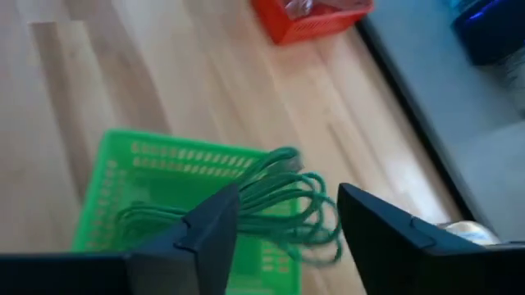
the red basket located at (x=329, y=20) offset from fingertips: right 6.9 cm; up 9.0 cm; forward 28.0 cm
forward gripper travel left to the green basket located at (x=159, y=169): 11.5 cm
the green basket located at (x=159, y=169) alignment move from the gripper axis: left 10.5 cm; down 4.3 cm
